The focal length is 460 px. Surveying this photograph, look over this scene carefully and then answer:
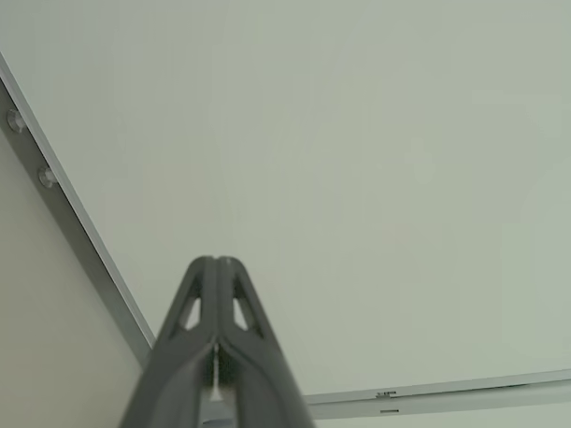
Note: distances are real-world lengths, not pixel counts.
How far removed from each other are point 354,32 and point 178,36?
21.3cm

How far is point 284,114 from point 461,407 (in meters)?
0.658

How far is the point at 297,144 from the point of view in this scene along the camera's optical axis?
2.107 feet

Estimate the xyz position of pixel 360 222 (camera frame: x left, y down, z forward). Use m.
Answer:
(-0.108, 0.013, 0.701)

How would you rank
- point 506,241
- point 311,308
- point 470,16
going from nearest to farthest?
1. point 470,16
2. point 506,241
3. point 311,308

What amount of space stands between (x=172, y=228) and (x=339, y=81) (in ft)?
1.078

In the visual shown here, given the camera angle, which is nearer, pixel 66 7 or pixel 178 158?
pixel 66 7

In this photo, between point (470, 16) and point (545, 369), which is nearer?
point (470, 16)

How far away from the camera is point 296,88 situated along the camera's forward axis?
604 mm

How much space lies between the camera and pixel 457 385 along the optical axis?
87.2 centimetres

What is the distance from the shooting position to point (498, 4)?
0.548 metres

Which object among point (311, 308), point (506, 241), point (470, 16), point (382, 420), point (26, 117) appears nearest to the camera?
point (470, 16)

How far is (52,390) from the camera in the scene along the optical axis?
645 mm

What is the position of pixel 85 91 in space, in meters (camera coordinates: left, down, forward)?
(0.274, -0.173, 0.609)

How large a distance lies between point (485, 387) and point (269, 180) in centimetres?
56.9

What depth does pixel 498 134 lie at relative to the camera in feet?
2.045

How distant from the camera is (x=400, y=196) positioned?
0.677 meters

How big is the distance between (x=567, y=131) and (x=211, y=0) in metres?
0.456

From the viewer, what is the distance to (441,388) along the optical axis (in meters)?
0.880

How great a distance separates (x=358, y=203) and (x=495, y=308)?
11.55 inches

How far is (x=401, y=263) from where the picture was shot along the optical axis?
735mm

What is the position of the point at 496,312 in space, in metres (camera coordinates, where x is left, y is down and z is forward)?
(-0.331, 0.157, 0.778)

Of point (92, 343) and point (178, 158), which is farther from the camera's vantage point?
point (92, 343)
